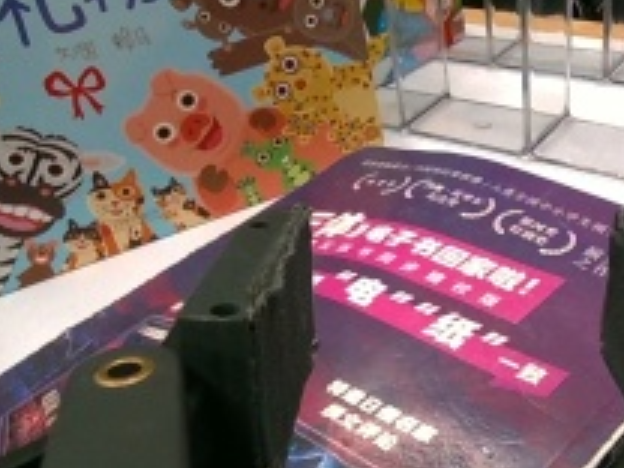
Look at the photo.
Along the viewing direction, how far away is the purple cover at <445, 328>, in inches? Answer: About 6.9 in.
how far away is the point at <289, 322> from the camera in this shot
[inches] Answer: About 3.5 in.
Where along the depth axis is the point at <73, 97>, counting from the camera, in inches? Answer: About 11.3 in.
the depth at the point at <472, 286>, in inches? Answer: About 7.4 in.
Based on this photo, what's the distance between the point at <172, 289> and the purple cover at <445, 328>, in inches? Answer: About 4.4 in.
